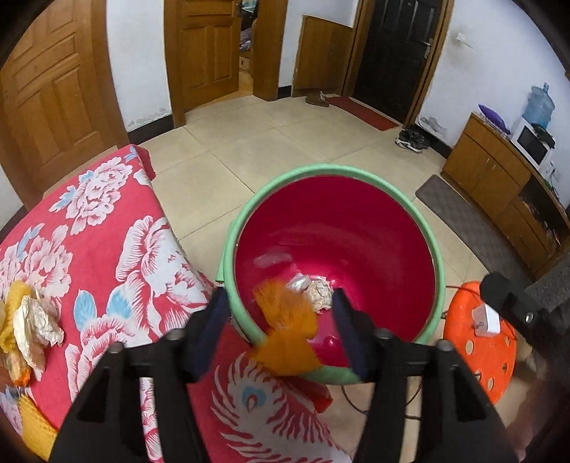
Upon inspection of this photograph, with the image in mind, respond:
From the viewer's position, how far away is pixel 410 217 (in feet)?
0.803

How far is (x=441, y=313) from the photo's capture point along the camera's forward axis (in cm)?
16.5

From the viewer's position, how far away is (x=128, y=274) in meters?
0.148

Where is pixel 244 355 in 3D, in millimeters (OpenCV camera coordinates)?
(-25, 79, 127)

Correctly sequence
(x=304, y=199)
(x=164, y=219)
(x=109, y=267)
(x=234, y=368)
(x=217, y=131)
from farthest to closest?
(x=217, y=131)
(x=304, y=199)
(x=164, y=219)
(x=109, y=267)
(x=234, y=368)

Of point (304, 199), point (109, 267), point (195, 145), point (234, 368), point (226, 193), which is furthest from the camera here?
point (195, 145)

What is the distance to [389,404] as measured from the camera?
0.134ft

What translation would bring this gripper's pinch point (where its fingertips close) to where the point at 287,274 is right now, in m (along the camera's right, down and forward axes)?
(0.010, 0.041, 0.295)

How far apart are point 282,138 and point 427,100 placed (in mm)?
1493

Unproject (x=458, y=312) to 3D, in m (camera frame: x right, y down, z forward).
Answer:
(0.299, 0.130, 0.266)

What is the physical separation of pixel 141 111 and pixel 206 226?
1022 millimetres

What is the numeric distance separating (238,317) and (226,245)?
75 millimetres

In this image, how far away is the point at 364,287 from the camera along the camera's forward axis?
38.6 centimetres

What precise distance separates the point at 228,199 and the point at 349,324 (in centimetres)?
94.1

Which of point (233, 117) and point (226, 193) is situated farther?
point (233, 117)

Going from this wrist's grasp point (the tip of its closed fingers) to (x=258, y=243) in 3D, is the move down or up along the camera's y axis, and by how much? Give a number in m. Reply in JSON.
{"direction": "up", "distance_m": 0.025}

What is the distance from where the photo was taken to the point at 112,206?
7.42 inches

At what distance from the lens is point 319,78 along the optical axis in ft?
5.929

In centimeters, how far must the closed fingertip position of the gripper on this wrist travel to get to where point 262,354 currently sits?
4.8

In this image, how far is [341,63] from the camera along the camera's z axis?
1.756 m

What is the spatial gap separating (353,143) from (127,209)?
151.1 cm

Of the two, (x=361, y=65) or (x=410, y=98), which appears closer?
(x=410, y=98)

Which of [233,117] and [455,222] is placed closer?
[455,222]

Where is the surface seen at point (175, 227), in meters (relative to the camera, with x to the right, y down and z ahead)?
(-0.451, -0.037, 0.850)

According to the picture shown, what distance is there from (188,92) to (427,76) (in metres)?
2.114

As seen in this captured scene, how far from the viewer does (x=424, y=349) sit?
0.063m

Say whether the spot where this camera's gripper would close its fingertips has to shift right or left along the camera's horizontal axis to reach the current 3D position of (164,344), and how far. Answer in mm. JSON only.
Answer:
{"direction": "left", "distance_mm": 43}
